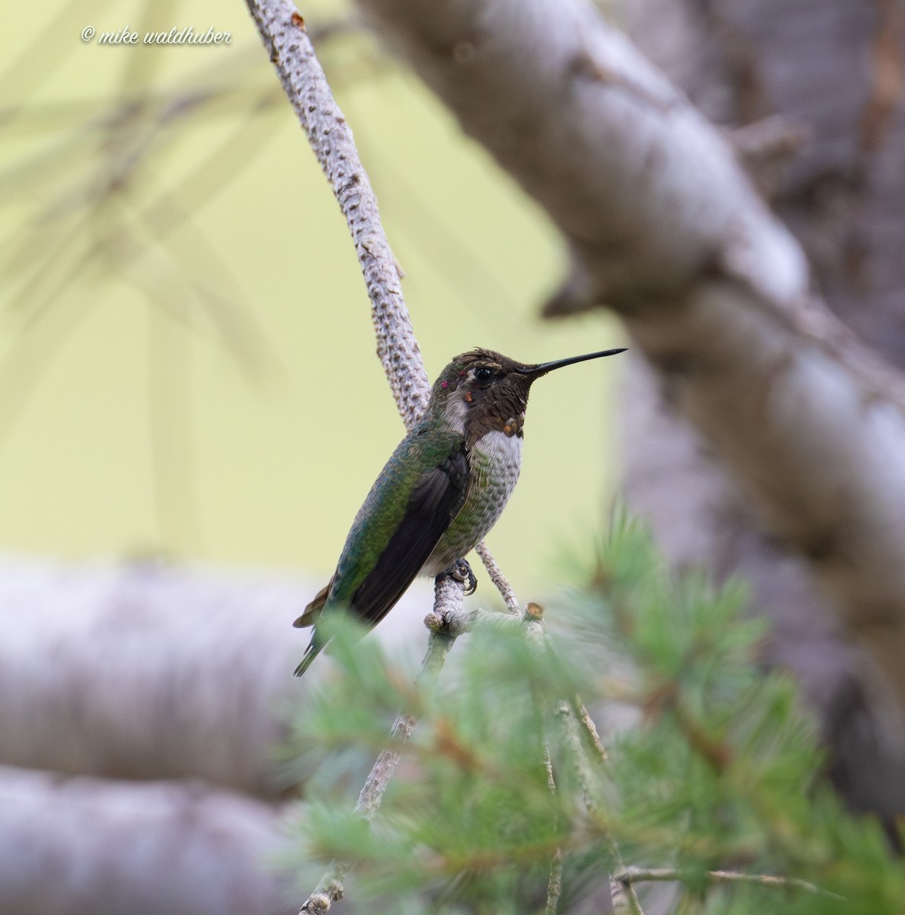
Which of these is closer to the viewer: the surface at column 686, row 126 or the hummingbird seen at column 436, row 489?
hummingbird seen at column 436, row 489
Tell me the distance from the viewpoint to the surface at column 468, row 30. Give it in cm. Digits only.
34.3
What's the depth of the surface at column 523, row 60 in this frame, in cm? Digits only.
35.6
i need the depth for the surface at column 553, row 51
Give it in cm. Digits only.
36.2
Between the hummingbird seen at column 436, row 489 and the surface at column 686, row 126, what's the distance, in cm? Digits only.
16.4
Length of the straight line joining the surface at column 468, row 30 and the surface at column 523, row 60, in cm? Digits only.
1.8
